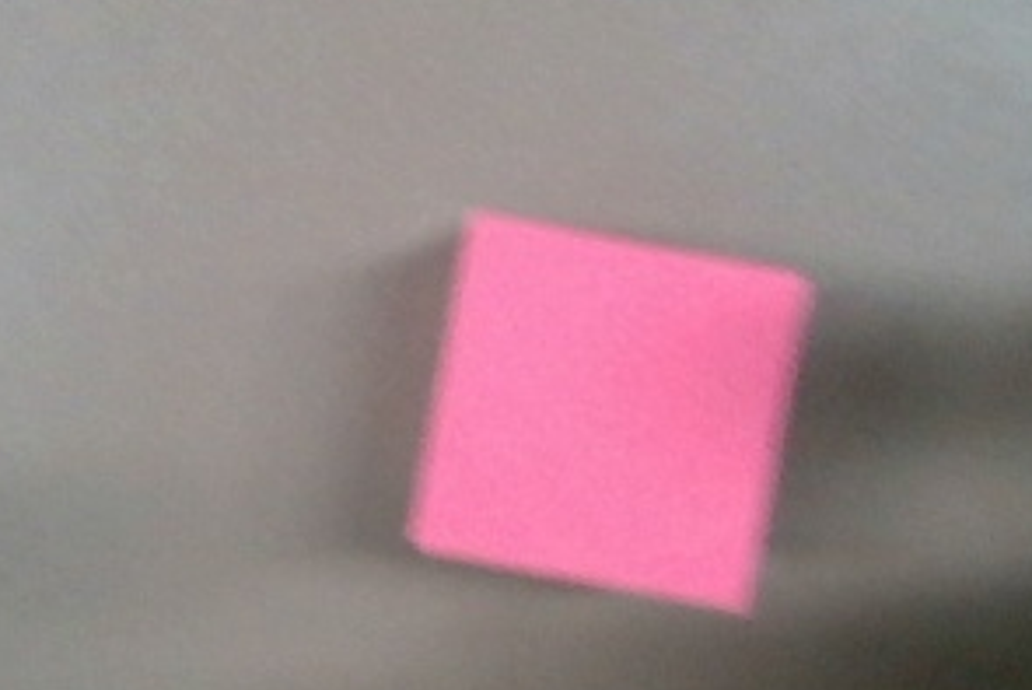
In the real world, how wide is the pink block at pixel <620, 373>? Tell me briefly. 6.0 cm
